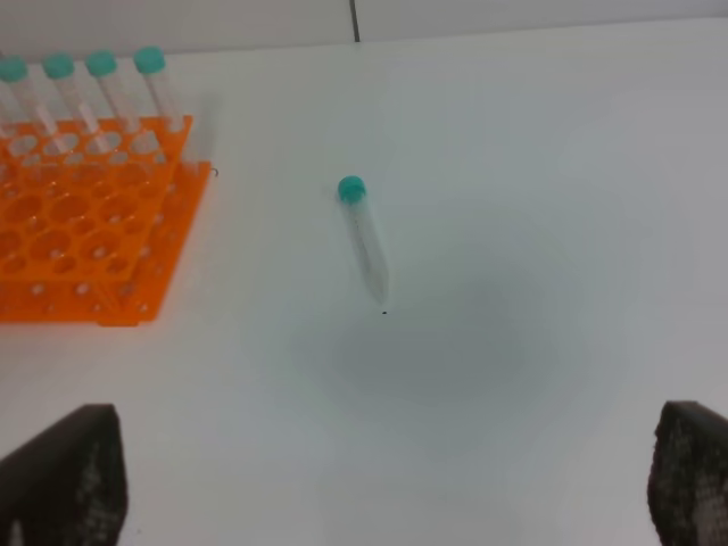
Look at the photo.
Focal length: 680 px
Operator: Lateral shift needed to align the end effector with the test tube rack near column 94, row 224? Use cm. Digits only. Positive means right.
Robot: -19.6
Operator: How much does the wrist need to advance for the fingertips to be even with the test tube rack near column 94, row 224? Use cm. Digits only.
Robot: 37.7
